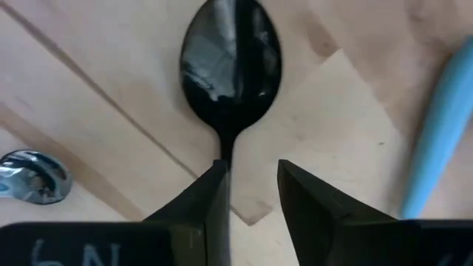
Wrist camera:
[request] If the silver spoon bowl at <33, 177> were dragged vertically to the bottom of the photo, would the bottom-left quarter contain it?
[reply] yes
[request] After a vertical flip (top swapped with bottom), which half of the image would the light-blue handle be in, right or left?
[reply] right
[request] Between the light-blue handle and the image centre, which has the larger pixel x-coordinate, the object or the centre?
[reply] the object
